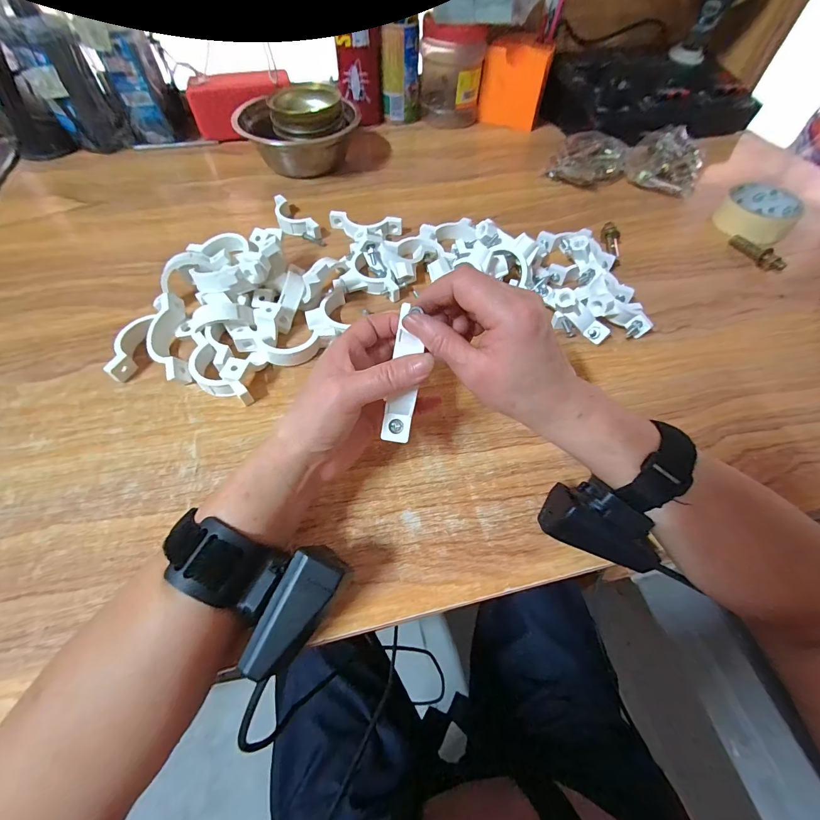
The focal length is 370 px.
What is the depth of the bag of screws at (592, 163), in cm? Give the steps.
Edges: (550, 162), (625, 161)
True size ≈ 10.7 cm
Size in pixels = √((625 - 550)² + (162 - 161)²) = 75 px
Depth = focal length × true size / size in pixels = 370 × 10.7 / 75 = 52.8 cm
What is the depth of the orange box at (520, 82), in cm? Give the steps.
Edges: (526, 35), (501, 127)
True size ≈ 15.9 cm
Size in pixels = √((526 - 501)² + (127 - 35)²) = 95 px
Depth = focal length × true size / size in pixels = 370 × 15.9 / 95 = 61.9 cm
